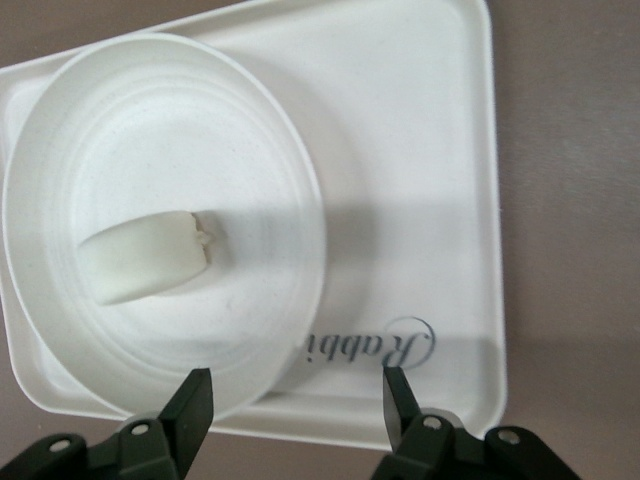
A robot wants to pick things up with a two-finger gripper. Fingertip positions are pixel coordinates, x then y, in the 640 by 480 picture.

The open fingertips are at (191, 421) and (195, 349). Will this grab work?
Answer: No

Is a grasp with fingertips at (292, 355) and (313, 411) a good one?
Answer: No

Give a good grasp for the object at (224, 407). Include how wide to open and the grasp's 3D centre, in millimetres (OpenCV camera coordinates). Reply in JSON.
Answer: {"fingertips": [[239, 360], [267, 414]], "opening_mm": 33, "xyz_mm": [-38, 80, 211]}

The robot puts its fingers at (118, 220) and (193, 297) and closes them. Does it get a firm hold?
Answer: Yes

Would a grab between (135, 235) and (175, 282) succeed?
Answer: No

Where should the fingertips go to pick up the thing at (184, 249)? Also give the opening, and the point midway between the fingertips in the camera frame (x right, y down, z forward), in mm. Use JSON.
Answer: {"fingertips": [[140, 203], [181, 307]], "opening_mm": 61, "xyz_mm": [-88, 7, 211]}

